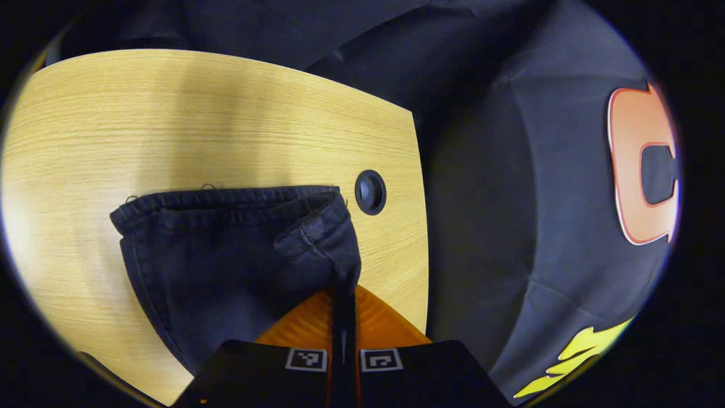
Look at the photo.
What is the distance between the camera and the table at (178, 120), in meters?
0.114 m
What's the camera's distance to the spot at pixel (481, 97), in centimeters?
28.9 cm
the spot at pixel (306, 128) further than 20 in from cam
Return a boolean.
false
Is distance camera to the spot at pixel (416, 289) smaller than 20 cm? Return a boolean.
false
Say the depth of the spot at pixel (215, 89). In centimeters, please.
13.3 cm
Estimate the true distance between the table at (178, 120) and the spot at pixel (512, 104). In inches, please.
15.8 in
